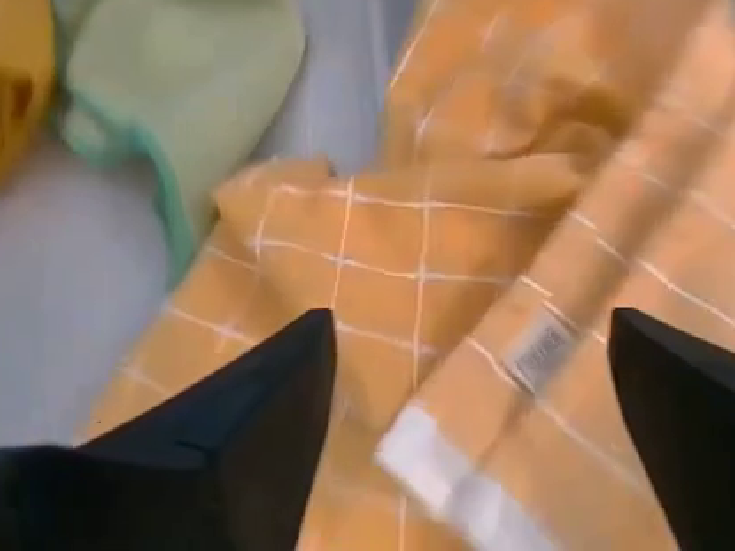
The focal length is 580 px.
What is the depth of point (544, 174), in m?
0.24
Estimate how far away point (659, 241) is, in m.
0.21
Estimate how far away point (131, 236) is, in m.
0.30
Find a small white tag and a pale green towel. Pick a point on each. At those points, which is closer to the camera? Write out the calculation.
Small white tag: at (544, 348), depth ≈ 21.5 cm
Pale green towel: at (183, 43), depth ≈ 31.6 cm
Comparison: 21.5 < 31.6
Closer: small white tag
